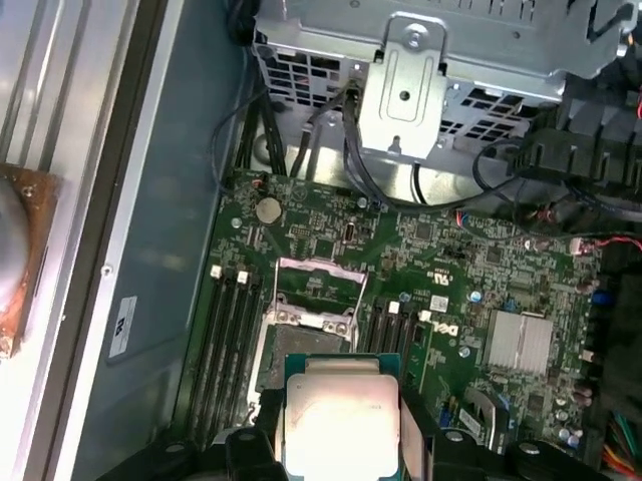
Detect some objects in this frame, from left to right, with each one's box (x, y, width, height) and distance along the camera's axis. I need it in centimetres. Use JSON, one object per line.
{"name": "brown wooden board", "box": [0, 164, 59, 194], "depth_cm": 33.1}
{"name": "green motherboard", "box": [175, 170, 425, 282], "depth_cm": 30.9}
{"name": "black RAM slot", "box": [190, 276, 45, 164], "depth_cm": 30.9}
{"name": "black RAM slot", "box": [199, 283, 48, 166], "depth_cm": 30.7}
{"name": "black cable", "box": [209, 88, 56, 104], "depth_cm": 27.8}
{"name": "black RAM slot", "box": [220, 276, 42, 153], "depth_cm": 30.5}
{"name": "black cable", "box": [235, 102, 25, 67], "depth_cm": 33.4}
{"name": "black cable", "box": [258, 88, 29, 87], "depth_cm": 33.1}
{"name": "black cable", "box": [290, 90, 55, 87], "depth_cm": 30.5}
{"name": "black cable", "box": [343, 93, 176, 120], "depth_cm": 25.2}
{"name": "black RAM slot", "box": [362, 302, 21, 51], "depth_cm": 29.7}
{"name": "black RAM slot", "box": [370, 313, 17, 41], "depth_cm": 30.3}
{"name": "black RAM slot", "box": [380, 314, 20, 39], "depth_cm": 30.3}
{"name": "black RAM slot", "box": [399, 313, 19, 60], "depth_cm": 30.1}
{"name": "black cable", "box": [471, 139, 52, 64], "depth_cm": 30.4}
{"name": "silver heatsink", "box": [485, 311, 68, 64], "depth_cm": 29.7}
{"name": "black cable", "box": [565, 181, 77, 42], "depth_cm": 24.8}

